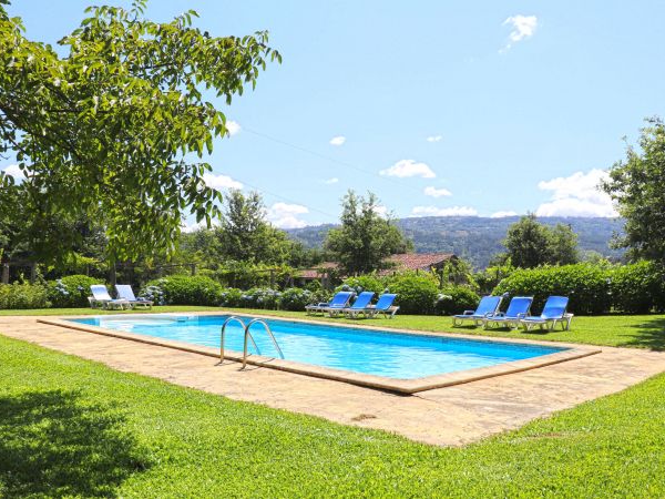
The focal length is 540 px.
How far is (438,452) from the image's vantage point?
4.32 metres

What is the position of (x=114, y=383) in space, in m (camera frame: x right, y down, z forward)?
(-2.77, 1.70, 6.86)

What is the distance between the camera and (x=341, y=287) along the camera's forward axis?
74.9 ft

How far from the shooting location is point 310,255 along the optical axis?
71.2 metres

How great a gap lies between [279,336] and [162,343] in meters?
6.02

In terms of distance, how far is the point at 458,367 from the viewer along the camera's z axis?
11.6m

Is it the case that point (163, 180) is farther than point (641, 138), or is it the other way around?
point (641, 138)

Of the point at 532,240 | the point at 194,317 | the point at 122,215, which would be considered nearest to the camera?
the point at 122,215

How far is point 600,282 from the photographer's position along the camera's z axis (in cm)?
1902

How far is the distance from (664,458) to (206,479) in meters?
3.31

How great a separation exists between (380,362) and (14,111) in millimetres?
9819

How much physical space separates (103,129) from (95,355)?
22.1ft

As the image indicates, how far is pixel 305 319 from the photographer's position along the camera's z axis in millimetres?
18535

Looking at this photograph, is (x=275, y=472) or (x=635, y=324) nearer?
(x=275, y=472)

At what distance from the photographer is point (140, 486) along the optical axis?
3609 mm

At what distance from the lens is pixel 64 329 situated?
13653mm

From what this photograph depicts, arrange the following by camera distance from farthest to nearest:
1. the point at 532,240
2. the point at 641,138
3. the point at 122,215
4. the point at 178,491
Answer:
the point at 532,240, the point at 641,138, the point at 122,215, the point at 178,491

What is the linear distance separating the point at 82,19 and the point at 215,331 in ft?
46.1

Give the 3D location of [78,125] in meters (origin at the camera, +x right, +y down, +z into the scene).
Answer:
(-1.91, -0.93, 4.06)

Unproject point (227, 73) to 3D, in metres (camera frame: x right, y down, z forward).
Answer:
(-0.93, -1.55, 4.78)

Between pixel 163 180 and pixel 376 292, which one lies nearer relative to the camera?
pixel 163 180

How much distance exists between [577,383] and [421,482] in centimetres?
492

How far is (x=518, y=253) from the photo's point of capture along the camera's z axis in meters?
59.3
